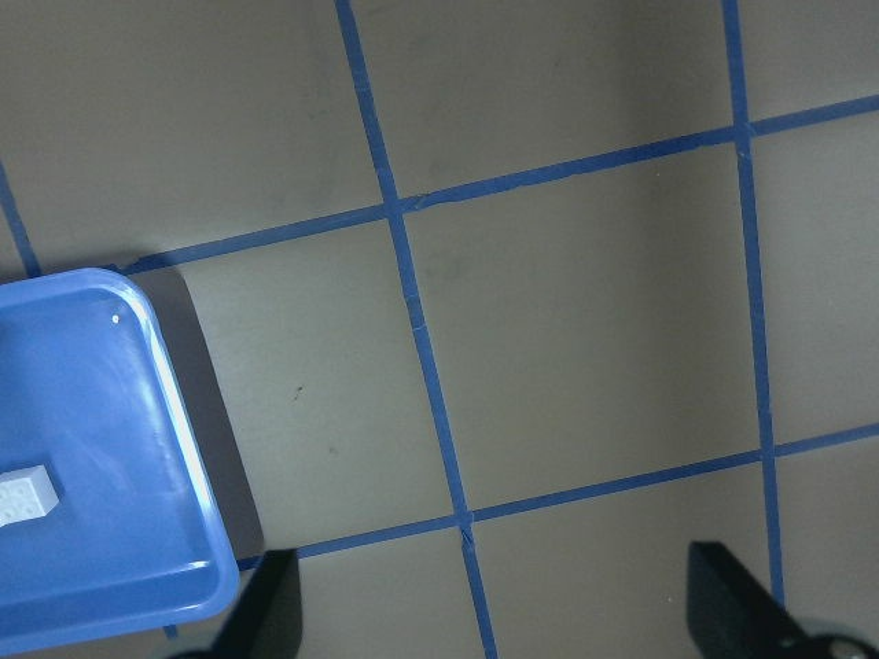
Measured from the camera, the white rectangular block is four hundred forty-eight millimetres away.
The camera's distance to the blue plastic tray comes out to four hundred eighty-two millimetres.
